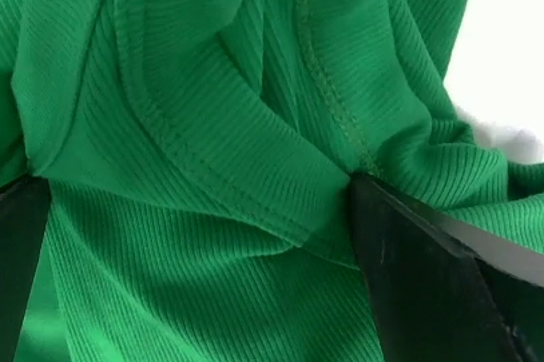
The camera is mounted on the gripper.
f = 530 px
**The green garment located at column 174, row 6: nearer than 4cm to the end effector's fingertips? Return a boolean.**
false

